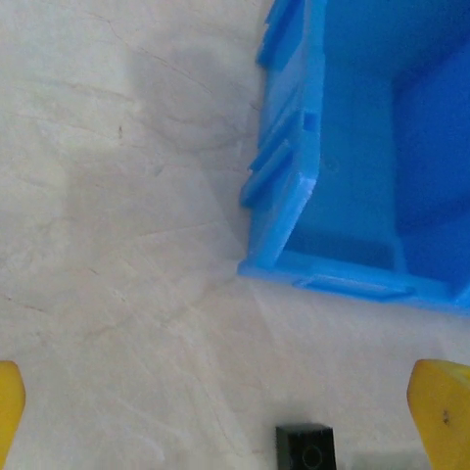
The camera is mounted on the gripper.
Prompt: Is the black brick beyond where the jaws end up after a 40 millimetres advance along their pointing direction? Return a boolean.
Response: true

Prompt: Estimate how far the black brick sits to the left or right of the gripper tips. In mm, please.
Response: 58 millimetres right

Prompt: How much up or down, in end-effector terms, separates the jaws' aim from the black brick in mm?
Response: 152 millimetres down

